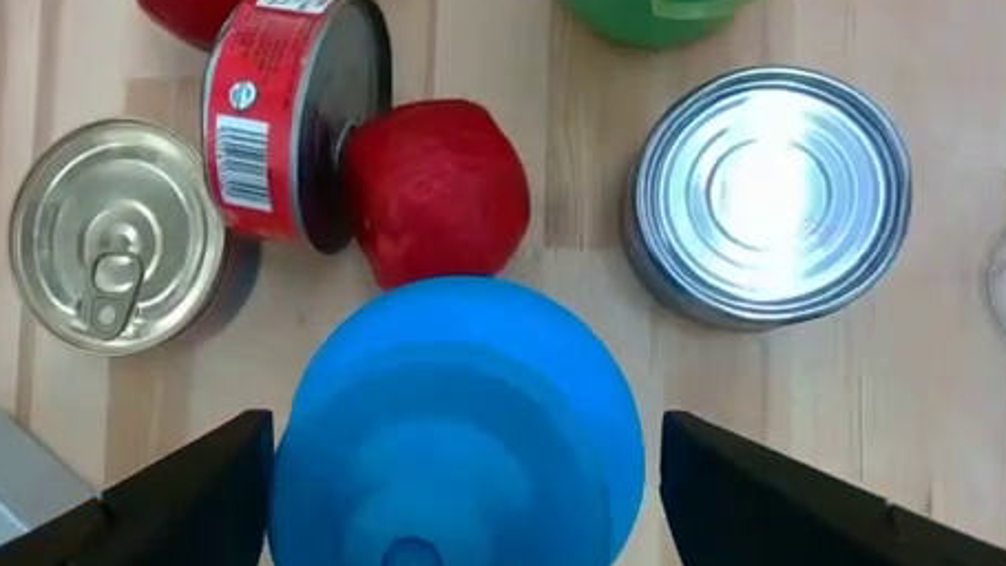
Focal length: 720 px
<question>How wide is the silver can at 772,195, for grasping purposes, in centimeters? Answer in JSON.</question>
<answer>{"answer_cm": 8.3}</answer>
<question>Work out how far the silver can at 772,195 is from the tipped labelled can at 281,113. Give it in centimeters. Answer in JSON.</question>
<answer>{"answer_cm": 15.4}</answer>
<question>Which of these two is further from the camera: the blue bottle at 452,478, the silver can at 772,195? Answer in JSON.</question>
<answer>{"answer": "silver can"}</answer>
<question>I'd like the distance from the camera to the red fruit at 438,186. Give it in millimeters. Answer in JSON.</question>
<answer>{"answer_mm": 210}</answer>
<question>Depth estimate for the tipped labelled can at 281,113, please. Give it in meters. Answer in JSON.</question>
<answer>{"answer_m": 0.203}</answer>
